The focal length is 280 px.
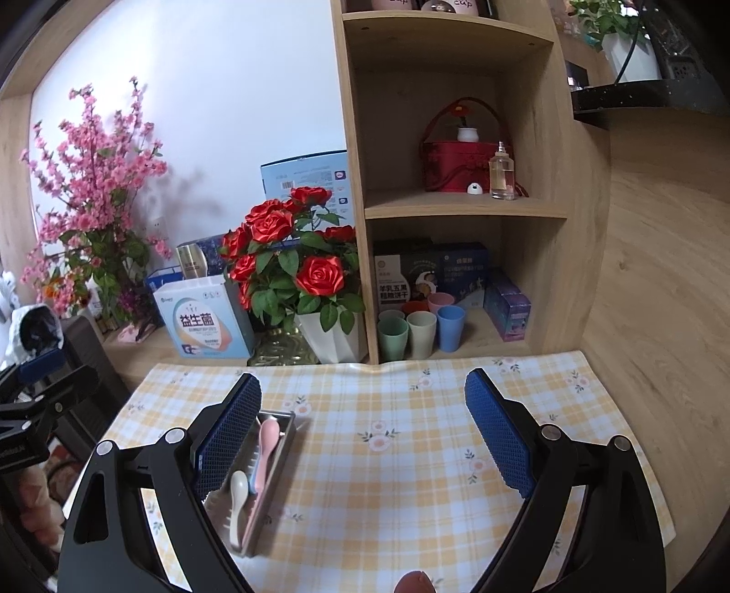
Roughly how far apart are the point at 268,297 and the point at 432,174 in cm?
49.7

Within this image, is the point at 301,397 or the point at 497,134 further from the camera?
the point at 497,134

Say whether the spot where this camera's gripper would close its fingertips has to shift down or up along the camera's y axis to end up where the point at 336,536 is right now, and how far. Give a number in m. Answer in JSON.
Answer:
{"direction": "down", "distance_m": 0.298}

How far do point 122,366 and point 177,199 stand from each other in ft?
2.14

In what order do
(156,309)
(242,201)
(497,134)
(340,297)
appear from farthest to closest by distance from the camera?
(156,309) > (242,201) > (497,134) > (340,297)

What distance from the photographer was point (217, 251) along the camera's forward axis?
2.384ft

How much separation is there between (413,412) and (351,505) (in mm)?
221

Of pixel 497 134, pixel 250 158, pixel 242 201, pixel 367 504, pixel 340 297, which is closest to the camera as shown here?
pixel 367 504

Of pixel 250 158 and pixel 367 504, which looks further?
pixel 250 158

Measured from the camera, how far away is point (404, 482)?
1.227ft

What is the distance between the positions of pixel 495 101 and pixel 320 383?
903 mm

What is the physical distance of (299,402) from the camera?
55.9 centimetres

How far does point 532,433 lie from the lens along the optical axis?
68 mm

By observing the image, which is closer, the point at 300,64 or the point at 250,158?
the point at 300,64

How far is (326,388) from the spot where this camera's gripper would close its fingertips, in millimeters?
485

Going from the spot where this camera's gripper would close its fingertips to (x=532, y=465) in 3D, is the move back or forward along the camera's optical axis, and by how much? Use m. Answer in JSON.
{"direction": "back", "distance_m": 0.071}

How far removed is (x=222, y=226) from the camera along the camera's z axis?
0.87m

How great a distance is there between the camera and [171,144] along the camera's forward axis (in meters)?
0.73

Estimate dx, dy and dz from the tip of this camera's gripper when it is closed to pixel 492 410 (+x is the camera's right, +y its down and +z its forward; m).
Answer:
(0.045, 0.001, -0.043)

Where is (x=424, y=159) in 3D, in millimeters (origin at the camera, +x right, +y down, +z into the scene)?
(165, -370, 650)

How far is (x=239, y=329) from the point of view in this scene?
0.71 m

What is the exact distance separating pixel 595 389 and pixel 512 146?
0.64 m

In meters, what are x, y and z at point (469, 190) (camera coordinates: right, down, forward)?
(0.256, -0.262, 0.587)

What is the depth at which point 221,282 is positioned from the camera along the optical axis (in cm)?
65.7

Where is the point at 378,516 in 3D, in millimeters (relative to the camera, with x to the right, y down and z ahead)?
(27, 313, 326)

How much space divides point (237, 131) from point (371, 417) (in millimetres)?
894

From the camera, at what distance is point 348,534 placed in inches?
11.88
